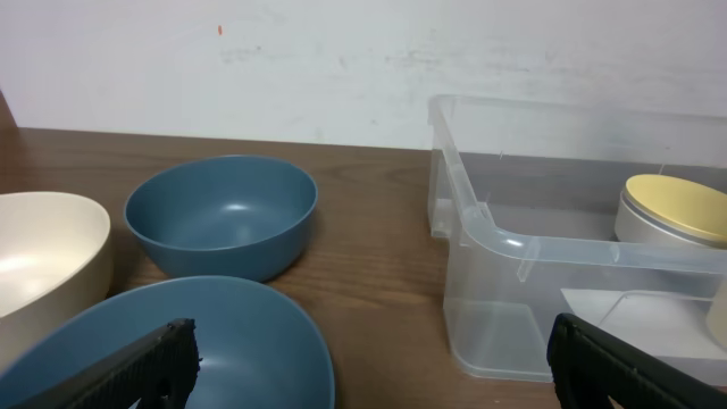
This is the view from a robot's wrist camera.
Input: depth from camera for the white bowl seen at x=53, y=223
Output: 33.3 cm
Input: The white bowl seen at x=53, y=223 sits on which side of the fingers, left or right?
Output: left
Input: Give the lateral move that would center the gripper on the container seen at x=536, y=163.
Output: right by 20.4 cm
Input: How far must the jaws travel forward to reach the level of the container seen at x=536, y=163?
Output: 34.8 cm
